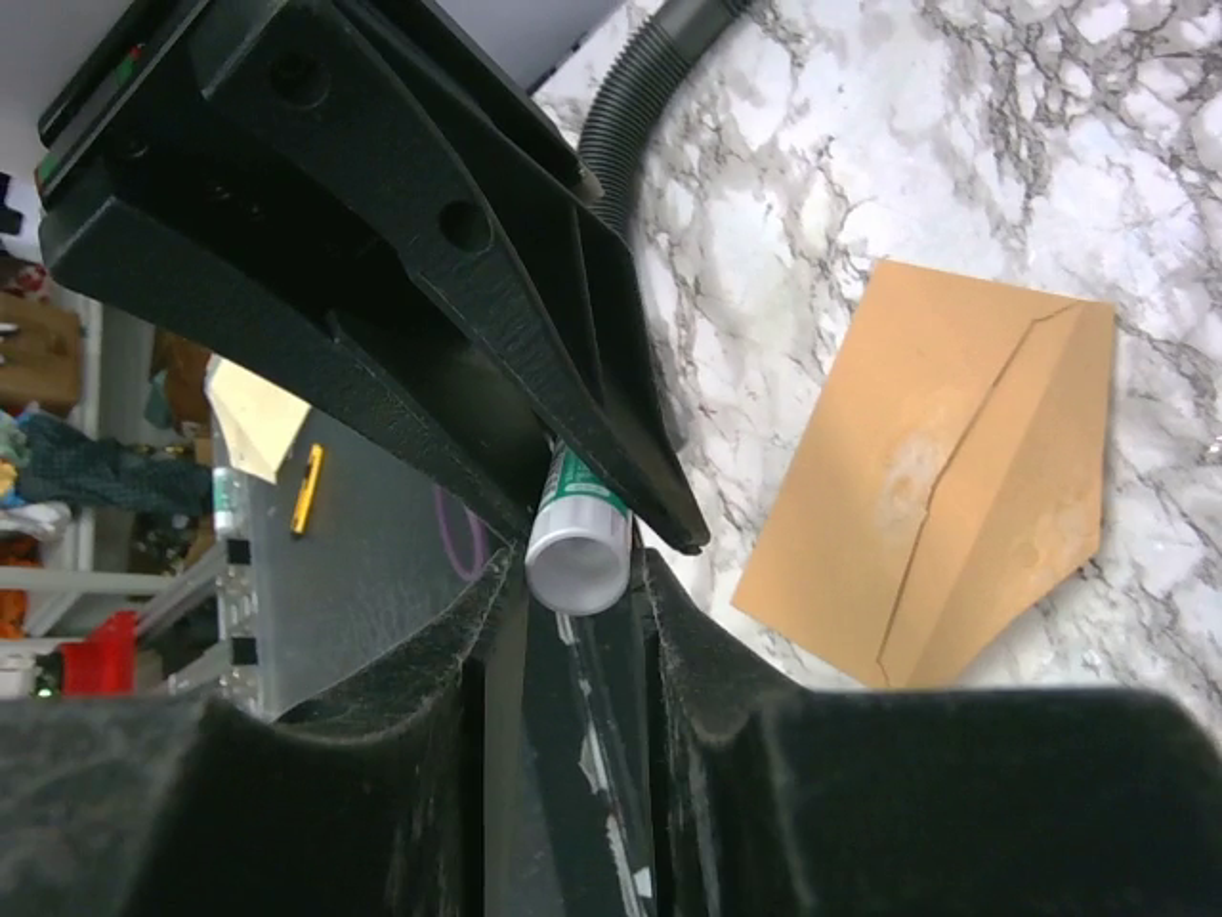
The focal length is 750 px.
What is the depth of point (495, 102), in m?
0.154
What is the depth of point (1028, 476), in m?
0.356
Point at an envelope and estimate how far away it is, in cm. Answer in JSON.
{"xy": [940, 501], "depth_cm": 38.7}
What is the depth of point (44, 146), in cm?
12.1
